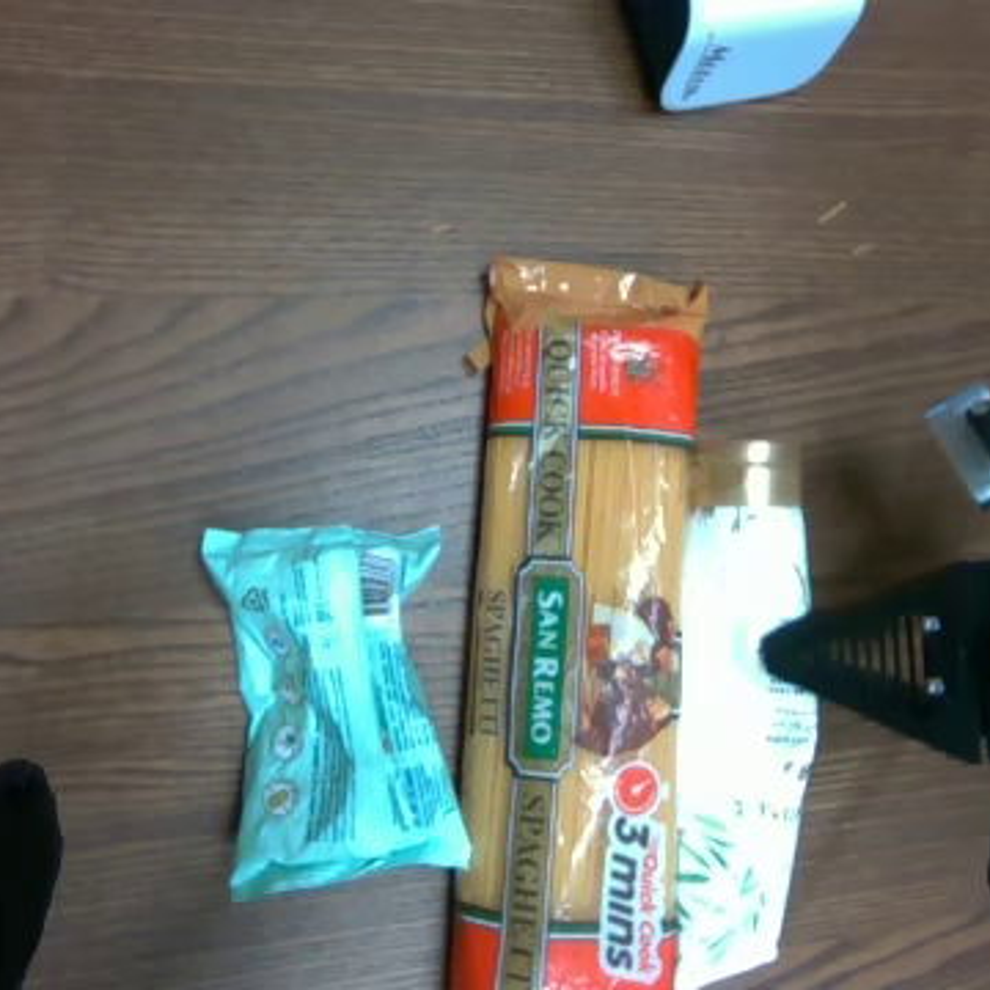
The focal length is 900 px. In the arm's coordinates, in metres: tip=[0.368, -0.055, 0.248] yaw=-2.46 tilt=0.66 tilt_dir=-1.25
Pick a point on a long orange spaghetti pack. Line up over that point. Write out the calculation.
Long orange spaghetti pack: pixel (565, 925)
Where the gripper would land: (333, 691)
Offset right in the picture ≈ 0.082 m
Offset up in the picture ≈ -0.080 m
Picture right, in the arm's axes = (cos(yaw), sin(yaw)) = (cos(-2.46), sin(-2.46)) = (-0.777, -0.630)
Picture up, in the arm's axes = (-sin(yaw), cos(yaw)) = (0.630, -0.777)
Move = offset right * picture right + offset up * picture up = 0.082 * (-0.777, -0.630) + (-0.080) * (0.630, -0.777) = (-0.114, 0.010) m
New position = tip + move = (0.368, -0.055) + (-0.114, 0.010) = (0.254, -0.045) m
Length of the move = sqrt((-0.114)^2 + 0.010^2) = 0.114 m
Lined up before moving (within 0.02 m)? 0.114 >= 0.02, so no
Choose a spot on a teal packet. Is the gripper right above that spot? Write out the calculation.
Teal packet: pixel (350, 796)
Where the gripper would land: (333, 691)
Offset right in the picture ≈ 0.007 m
Offset up in the picture ≈ -0.036 m
Picture right, in the arm's axes = (cos(yaw), sin(yaw)) = (cos(-2.46), sin(-2.46)) = (-0.777, -0.630)
Picture up, in the arm's axes = (-sin(yaw), cos(yaw)) = (0.630, -0.777)
Move = offset right * picture right + offset up * picture up = 0.007 * (-0.777, -0.630) + (-0.036) * (0.630, -0.777) = (-0.028, 0.024) m
New position = tip + move = (0.368, -0.055) + (-0.028, 0.024) = (0.340, -0.031) m
Length of the move = sqrt((-0.028)^2 + 0.024^2) = 0.037 m
Lined up (within 0.02 m)? 0.037 >= 0.02, so no
